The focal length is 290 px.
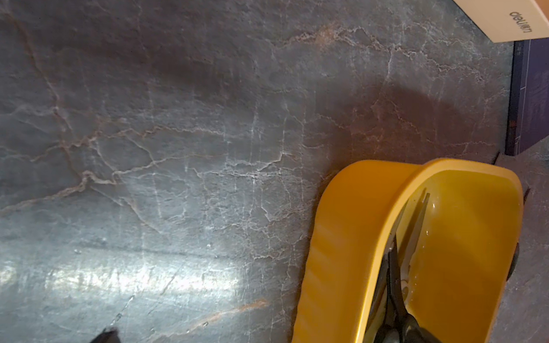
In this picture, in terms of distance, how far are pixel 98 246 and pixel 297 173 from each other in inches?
4.70

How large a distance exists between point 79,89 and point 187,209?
7.3 cm

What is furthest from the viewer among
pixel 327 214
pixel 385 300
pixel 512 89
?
pixel 512 89

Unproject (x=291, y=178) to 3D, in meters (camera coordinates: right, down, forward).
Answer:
(0.010, 0.004, 0.192)

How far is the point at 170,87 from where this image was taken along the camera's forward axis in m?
0.144

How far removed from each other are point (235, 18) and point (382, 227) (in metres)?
0.124

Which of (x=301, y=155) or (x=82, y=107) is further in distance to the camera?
(x=301, y=155)

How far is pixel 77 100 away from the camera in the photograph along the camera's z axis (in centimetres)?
12.5

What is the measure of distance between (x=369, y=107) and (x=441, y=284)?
0.170 m

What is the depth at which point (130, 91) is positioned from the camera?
5.31 inches

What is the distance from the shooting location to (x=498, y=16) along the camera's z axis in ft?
0.772

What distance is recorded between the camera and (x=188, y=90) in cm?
14.8

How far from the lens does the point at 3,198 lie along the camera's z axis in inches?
4.63

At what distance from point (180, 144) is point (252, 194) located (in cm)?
5.2

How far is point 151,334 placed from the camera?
16.3 centimetres

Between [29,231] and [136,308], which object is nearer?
[29,231]

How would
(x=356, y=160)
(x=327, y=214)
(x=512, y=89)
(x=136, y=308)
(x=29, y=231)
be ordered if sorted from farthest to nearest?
(x=512, y=89), (x=356, y=160), (x=327, y=214), (x=136, y=308), (x=29, y=231)

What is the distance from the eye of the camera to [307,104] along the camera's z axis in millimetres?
188

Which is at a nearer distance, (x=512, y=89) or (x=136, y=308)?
(x=136, y=308)

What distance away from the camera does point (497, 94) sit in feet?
0.997

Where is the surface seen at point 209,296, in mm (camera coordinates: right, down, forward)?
(-40, 72, 178)

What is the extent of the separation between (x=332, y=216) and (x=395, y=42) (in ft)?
0.417

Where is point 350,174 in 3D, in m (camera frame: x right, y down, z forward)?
(0.049, 0.002, 0.194)
